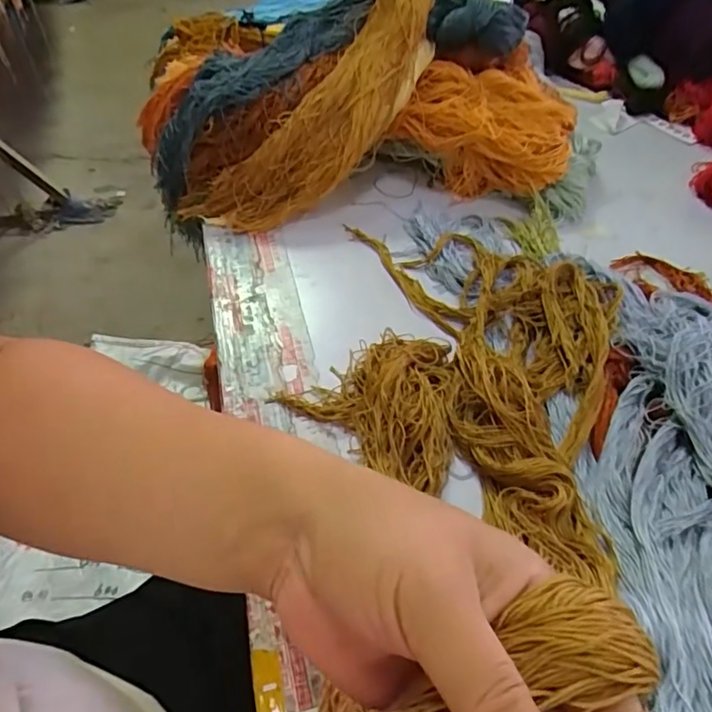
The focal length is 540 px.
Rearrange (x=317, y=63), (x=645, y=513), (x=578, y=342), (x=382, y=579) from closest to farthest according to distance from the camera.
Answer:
1. (x=382, y=579)
2. (x=645, y=513)
3. (x=578, y=342)
4. (x=317, y=63)

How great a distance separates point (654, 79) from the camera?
756mm

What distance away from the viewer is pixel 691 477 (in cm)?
37.8

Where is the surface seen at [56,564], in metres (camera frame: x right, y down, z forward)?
(-0.524, 0.366, 0.951)

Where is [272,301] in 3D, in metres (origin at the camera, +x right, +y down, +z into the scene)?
(-0.080, -0.052, 0.523)

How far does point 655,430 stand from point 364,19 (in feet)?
1.683

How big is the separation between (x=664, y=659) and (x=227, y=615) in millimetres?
319

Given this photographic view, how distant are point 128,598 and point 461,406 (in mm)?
348

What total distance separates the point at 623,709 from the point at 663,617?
0.196 meters

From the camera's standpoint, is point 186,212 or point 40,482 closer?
point 40,482

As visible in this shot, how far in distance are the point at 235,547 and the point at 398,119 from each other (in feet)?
1.746

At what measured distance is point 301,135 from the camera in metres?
0.568

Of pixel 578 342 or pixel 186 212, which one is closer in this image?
pixel 578 342

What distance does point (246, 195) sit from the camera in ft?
1.913

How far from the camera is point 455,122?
583 mm

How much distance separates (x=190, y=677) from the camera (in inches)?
17.09

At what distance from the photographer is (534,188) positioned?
23.42 inches

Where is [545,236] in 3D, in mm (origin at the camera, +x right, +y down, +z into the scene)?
(200, -125, 571)

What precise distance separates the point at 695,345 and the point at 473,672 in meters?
0.364

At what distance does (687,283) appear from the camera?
21.12 inches

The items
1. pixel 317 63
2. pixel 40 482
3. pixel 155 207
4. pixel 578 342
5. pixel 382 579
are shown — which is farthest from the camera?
pixel 155 207

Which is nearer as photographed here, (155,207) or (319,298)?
(319,298)

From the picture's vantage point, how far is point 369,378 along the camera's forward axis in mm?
436
